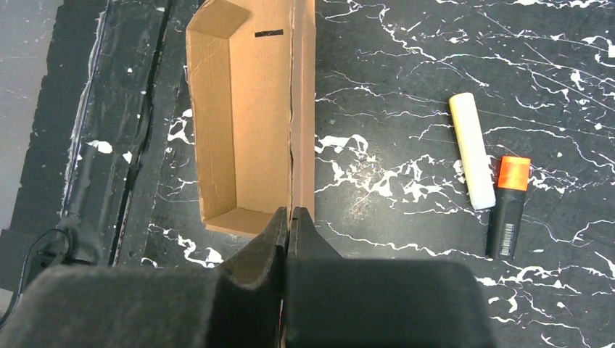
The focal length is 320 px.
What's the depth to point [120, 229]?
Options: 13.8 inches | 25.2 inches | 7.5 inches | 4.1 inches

13.8 inches

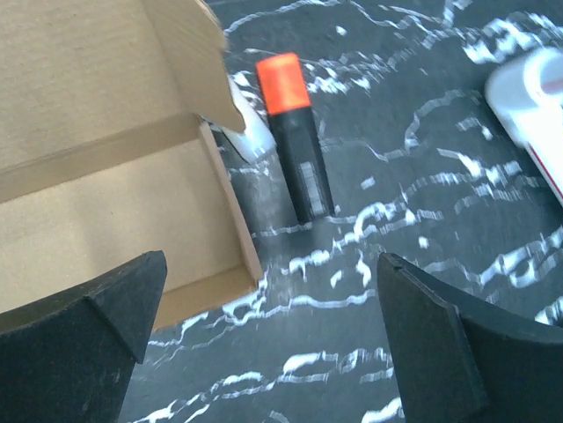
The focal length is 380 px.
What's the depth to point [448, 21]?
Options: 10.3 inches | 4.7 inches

10.3 inches

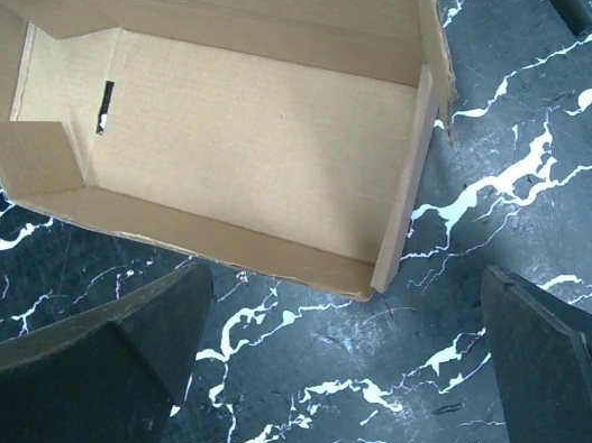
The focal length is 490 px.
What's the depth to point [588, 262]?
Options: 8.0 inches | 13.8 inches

8.0 inches

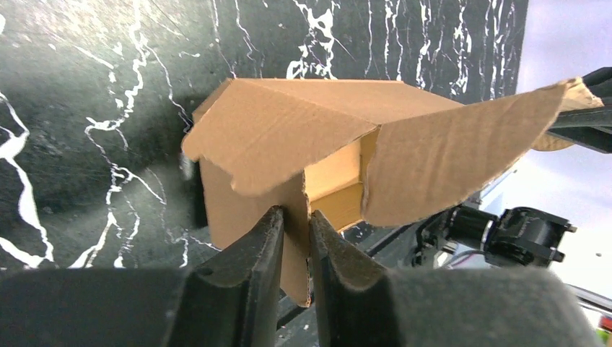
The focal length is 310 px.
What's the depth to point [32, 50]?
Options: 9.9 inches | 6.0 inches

6.0 inches

